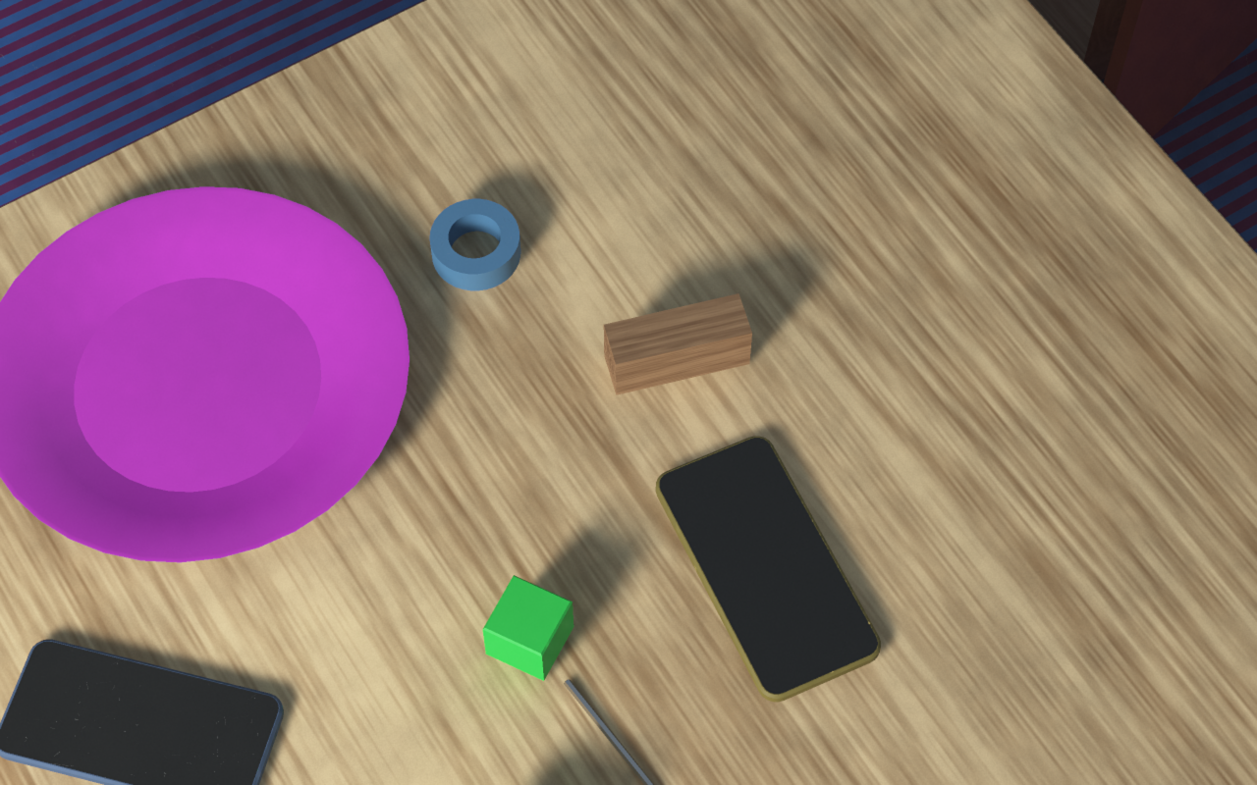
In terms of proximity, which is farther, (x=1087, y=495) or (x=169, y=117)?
(x=169, y=117)

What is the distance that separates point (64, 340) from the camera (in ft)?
4.66

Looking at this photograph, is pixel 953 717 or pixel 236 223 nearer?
pixel 953 717

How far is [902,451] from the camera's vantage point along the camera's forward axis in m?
1.39

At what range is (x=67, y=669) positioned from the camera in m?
1.32

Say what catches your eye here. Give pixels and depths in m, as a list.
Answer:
- block (528, 627): 1.297 m

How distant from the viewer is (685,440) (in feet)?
4.58

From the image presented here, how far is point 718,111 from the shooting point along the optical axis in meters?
1.51

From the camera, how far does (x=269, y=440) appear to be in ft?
4.56

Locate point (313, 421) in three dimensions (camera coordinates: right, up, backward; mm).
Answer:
(-184, -17, -1396)

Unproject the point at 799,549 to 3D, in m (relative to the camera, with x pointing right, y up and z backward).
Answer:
(0.097, -0.089, -1.351)

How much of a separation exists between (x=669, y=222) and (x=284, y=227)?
0.772 ft

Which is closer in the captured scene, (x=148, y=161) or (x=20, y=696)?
(x=20, y=696)

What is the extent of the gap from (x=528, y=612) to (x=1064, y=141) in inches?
18.63

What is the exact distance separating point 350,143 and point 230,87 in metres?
0.84

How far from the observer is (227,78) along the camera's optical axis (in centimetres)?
230.7

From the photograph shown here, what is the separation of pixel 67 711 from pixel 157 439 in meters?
0.17

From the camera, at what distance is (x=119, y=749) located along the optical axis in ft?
4.24
